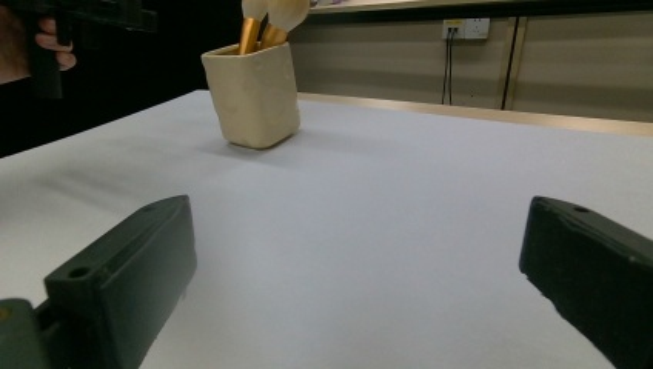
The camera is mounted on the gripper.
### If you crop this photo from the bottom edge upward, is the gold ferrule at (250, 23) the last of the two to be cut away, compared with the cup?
Yes.

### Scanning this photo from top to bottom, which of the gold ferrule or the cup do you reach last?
The cup.

